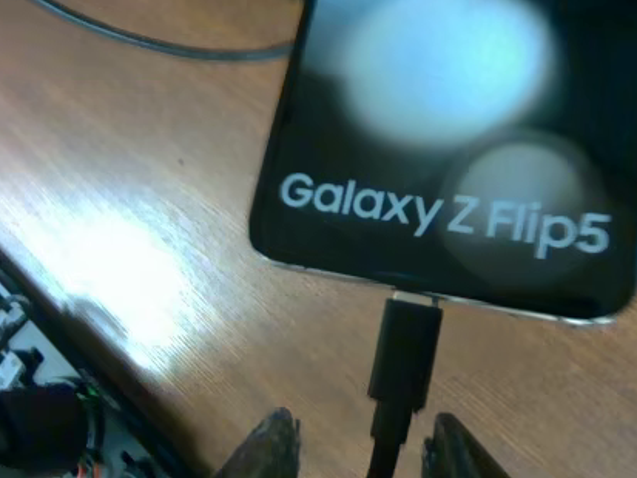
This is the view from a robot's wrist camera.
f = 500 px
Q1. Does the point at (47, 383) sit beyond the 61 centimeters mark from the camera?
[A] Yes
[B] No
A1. B

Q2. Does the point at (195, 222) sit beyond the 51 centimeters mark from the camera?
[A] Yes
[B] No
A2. B

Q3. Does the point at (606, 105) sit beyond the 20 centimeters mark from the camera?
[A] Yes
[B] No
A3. B

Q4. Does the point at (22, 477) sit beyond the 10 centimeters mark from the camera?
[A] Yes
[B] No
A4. A

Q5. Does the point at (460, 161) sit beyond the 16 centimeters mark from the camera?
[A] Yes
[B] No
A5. B

